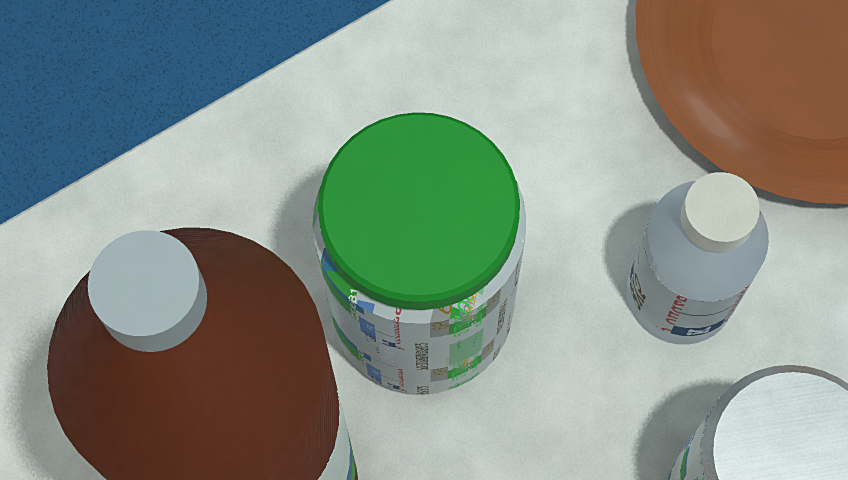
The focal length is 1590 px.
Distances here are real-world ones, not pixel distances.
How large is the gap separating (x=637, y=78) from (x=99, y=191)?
0.884 ft

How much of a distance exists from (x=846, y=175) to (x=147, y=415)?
1.357 feet

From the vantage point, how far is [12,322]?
750 millimetres

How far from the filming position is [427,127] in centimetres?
62.8

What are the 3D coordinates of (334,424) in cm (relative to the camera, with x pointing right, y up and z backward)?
(-3.1, -6.5, -55.9)

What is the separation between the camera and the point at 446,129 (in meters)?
0.628

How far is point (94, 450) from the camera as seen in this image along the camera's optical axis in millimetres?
487

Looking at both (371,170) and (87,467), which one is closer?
(371,170)

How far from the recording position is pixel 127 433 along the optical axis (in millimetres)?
472

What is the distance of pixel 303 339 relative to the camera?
19.42 inches

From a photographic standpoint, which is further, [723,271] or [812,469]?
[723,271]

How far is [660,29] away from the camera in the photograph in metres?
0.780

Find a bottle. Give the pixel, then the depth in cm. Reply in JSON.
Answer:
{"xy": [197, 364], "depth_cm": 45.3}

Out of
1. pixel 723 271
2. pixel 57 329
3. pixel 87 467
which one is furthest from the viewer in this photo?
pixel 87 467

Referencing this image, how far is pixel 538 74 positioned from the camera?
2.593 feet

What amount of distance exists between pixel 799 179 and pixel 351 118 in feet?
0.713

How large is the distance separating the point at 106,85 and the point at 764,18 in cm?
94.2

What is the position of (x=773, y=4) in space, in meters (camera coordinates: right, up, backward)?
(0.175, 0.118, -0.798)
